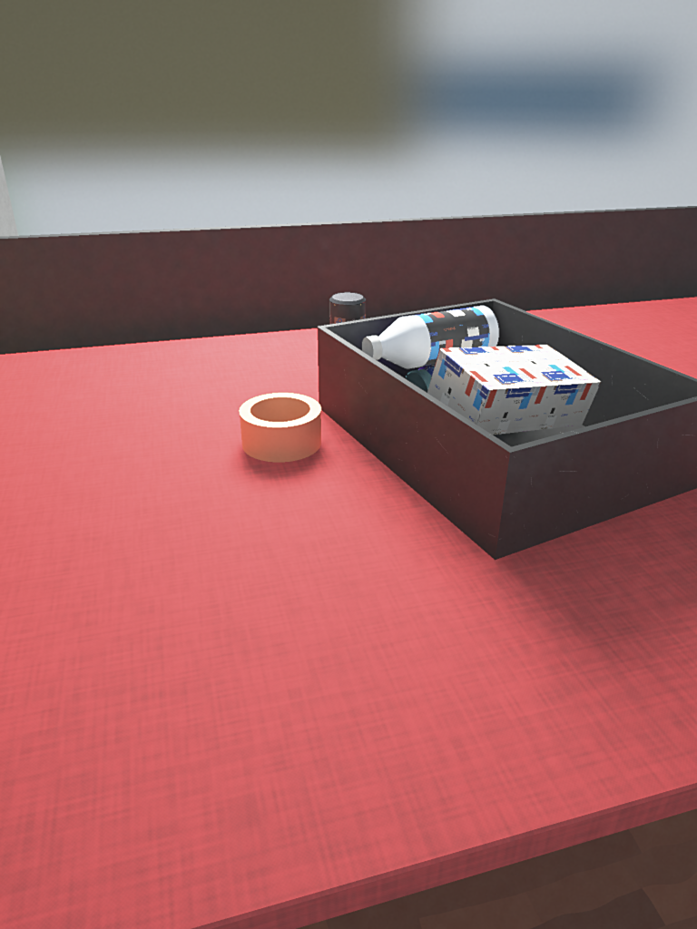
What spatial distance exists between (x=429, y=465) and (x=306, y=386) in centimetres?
36.1

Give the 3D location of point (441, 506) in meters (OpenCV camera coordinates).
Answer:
(0.100, 0.046, 0.727)

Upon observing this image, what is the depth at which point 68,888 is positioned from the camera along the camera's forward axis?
38.9 centimetres

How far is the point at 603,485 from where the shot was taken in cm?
69.0

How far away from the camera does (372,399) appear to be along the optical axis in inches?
32.01

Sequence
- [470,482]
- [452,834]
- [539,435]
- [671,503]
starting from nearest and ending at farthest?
1. [452,834]
2. [470,482]
3. [671,503]
4. [539,435]

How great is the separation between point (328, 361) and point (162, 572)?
0.385 meters

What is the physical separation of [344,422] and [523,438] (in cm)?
23.6

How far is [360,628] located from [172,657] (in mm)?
157

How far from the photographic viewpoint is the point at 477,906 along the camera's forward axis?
1.139 meters

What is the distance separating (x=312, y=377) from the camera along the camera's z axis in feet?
3.494

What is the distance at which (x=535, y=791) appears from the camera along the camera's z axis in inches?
17.49

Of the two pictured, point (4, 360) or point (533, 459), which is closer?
point (533, 459)

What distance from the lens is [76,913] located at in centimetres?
37.8

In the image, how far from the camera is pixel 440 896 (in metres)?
1.153

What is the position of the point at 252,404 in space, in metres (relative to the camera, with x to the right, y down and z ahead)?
(-0.122, -0.077, 0.861)

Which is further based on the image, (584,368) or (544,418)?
(584,368)
